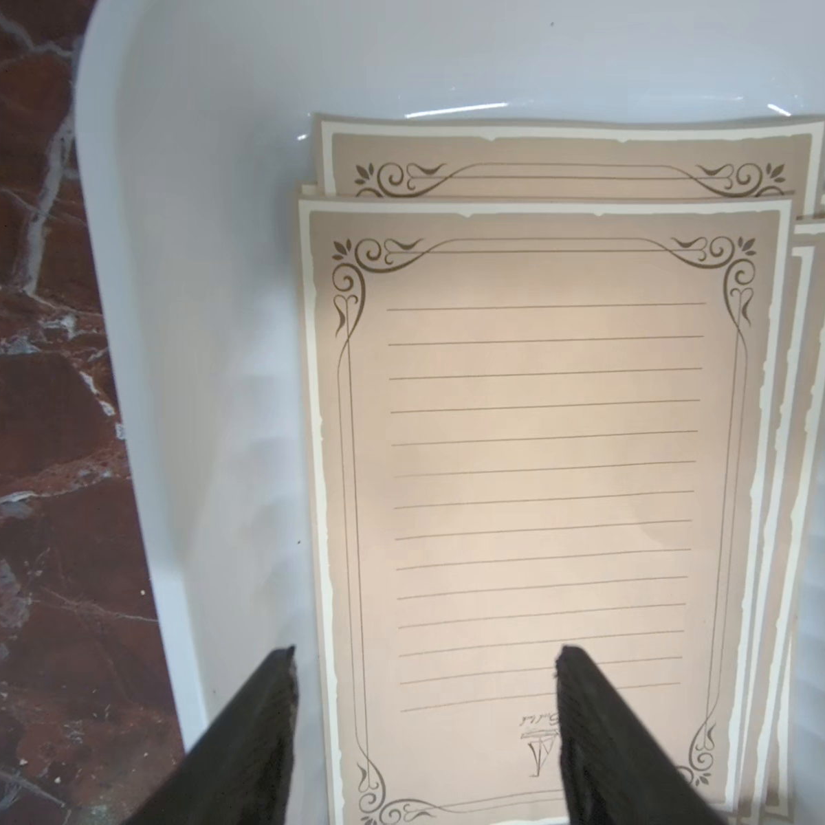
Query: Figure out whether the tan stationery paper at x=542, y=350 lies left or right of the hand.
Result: Right
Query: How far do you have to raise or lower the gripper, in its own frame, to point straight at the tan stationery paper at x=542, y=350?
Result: Up: 3 cm
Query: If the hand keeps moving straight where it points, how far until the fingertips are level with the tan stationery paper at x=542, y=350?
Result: 11 cm
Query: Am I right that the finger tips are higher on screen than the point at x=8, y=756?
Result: Yes
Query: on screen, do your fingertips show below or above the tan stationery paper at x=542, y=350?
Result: Below
